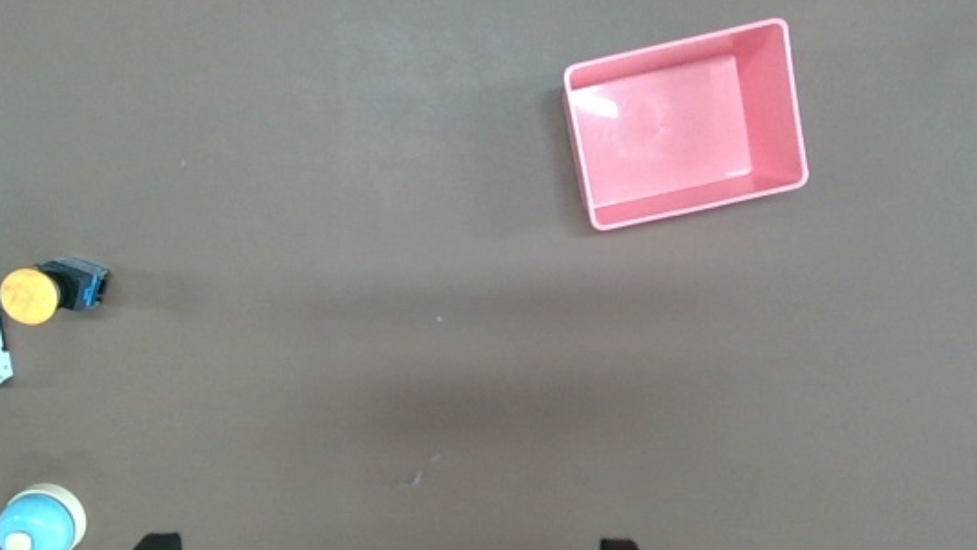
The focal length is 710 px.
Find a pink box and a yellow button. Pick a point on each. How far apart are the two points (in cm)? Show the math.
Pink box: pixel (685, 126), depth ~ 52.0 cm
Yellow button: pixel (28, 291), depth ~ 47.8 cm
Offset across the image ~ 47.7 cm
Depth offset = 52.0 - 47.8 = 4.2 cm
Distance = sqrt(offset across the image**2 + depth offset**2) = sqrt(47.7**2 + 4.2**2) = 47.9 cm
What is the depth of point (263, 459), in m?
0.579
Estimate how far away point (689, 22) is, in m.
0.511
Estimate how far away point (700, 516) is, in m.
0.575
